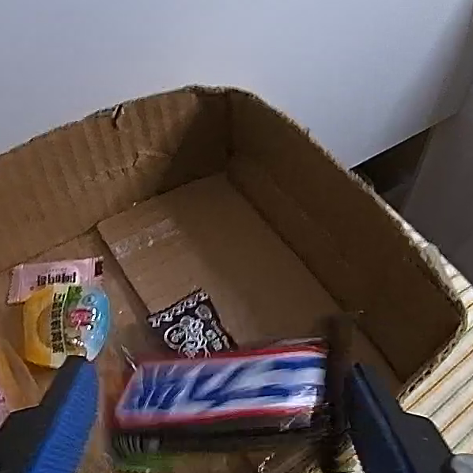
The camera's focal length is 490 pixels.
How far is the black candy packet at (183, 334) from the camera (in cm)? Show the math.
Physical span ≈ 2.6 cm
Edges: (165, 345), (219, 316)
Span in pixels = sqrt((219 - 165)^2 + (345 - 316)^2) = 61 px
Distance from the camera = focal length * physical span / span in pixels = 490 * 2.6 / 61 = 20.9 cm
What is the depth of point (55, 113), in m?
0.25
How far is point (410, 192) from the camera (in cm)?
66.2
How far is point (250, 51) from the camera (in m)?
0.30
